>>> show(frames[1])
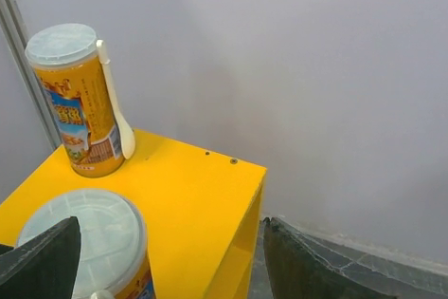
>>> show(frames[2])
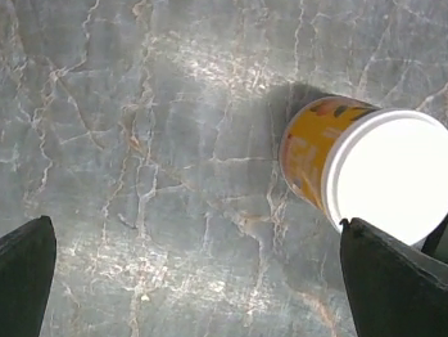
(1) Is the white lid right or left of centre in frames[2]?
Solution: right
